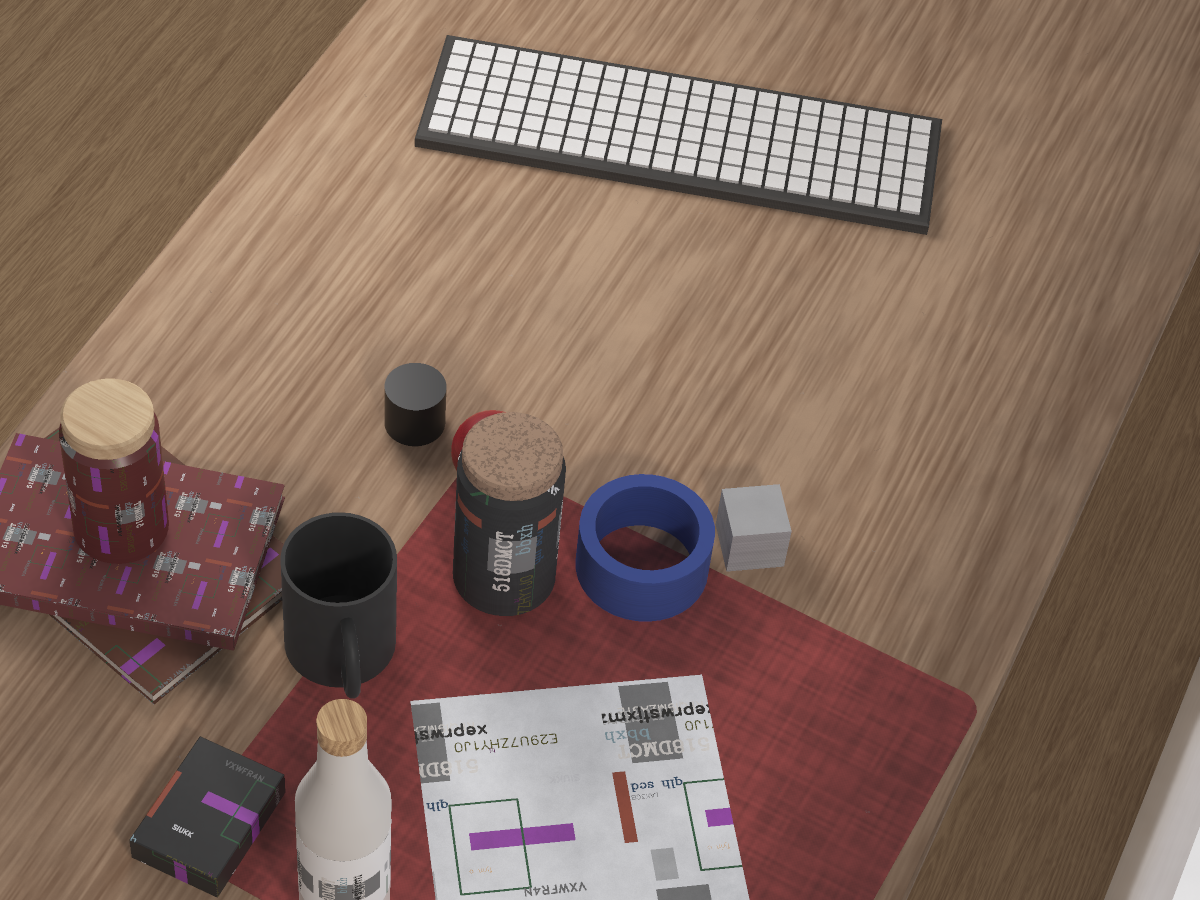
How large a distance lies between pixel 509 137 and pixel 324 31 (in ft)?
3.57

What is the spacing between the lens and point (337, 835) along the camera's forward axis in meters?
1.58

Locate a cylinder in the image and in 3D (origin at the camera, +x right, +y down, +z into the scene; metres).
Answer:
(415, 404), at (-0.138, -0.034, 1.925)

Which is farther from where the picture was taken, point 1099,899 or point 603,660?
point 1099,899

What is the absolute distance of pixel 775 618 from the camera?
1879 mm

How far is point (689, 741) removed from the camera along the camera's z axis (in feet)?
5.93

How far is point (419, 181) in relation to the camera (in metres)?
2.13

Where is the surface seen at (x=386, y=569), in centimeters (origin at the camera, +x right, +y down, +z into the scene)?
(-15.0, 8.4, 180.4)

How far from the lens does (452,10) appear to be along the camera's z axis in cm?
226.3

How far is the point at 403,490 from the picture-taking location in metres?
1.93

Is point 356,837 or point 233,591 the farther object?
point 233,591

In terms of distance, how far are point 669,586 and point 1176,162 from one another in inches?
26.51

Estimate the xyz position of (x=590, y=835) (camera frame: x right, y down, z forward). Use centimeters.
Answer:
(-0.6, 26.4, 175.5)

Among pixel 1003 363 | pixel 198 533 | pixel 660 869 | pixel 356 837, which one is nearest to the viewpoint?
pixel 356 837

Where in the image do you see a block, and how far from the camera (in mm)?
(753, 527), 1875 mm

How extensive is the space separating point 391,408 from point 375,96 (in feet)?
1.23

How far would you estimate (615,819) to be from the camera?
1764 millimetres

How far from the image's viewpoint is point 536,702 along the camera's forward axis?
1.82m

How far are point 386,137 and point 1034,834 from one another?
3.138 feet
